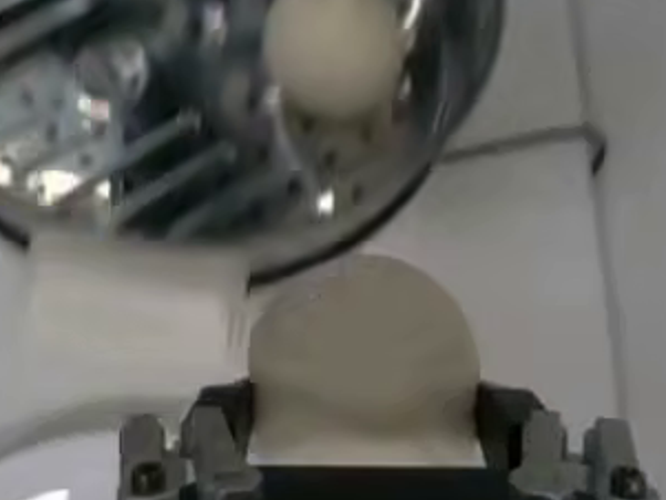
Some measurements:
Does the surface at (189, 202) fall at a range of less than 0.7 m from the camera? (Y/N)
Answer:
Y
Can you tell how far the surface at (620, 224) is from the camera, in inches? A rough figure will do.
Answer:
The surface at (620, 224) sits about 22 in away.
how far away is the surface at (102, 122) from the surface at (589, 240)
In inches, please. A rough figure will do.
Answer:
Approximately 15 in.
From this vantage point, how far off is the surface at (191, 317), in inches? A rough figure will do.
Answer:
I'd estimate 11 in.
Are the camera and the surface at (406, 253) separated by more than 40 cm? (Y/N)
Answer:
Y
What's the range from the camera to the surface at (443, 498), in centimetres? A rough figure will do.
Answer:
16 cm or so.
